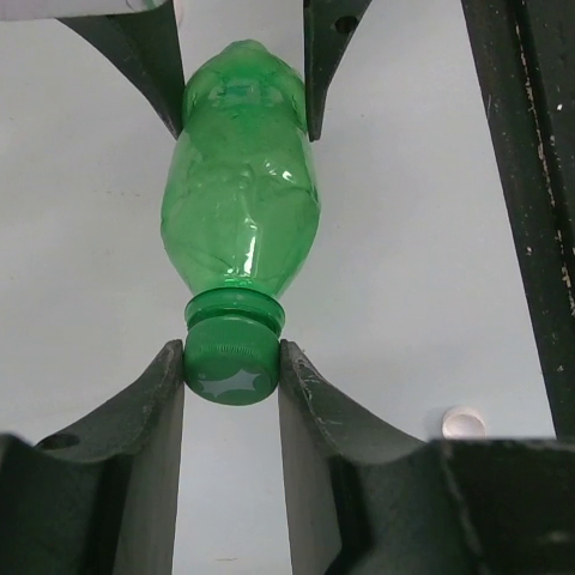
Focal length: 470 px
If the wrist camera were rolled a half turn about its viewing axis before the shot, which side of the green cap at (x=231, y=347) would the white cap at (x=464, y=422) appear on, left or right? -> left
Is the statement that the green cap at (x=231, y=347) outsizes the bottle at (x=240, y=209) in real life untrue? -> yes
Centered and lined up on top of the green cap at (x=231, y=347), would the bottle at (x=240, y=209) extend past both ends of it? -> yes
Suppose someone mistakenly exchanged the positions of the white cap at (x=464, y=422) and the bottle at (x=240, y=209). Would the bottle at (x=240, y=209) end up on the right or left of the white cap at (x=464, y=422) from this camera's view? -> right
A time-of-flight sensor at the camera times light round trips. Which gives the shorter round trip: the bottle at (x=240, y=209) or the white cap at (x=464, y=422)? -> the bottle
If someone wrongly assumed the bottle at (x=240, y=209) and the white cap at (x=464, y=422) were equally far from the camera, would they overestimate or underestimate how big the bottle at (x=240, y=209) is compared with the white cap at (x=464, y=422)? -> overestimate
